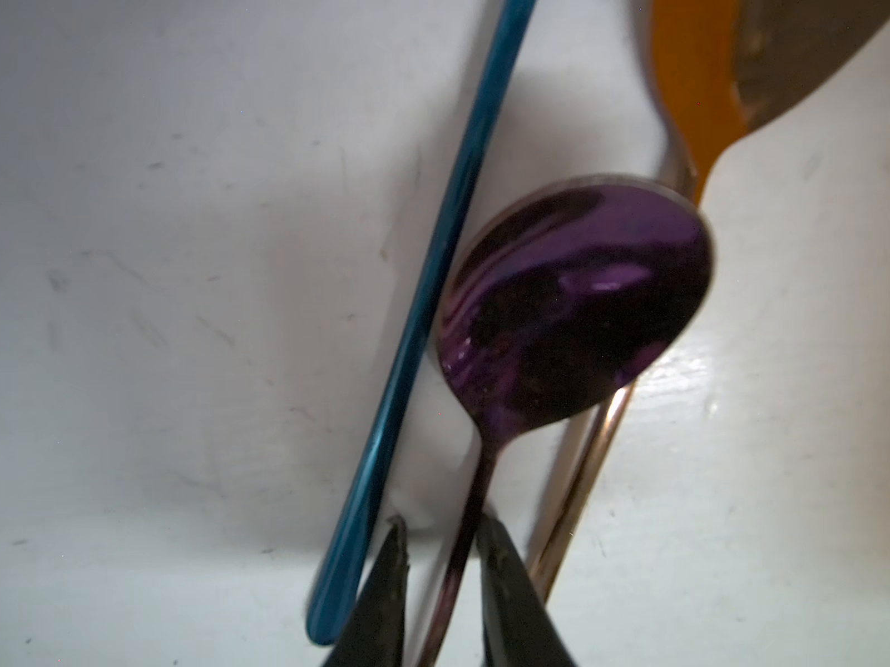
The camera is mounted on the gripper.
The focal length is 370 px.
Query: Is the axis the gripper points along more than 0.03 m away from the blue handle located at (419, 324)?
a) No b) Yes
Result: b
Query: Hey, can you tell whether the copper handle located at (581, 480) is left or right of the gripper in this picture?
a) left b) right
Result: b
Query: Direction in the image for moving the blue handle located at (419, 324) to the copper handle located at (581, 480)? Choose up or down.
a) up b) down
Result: b
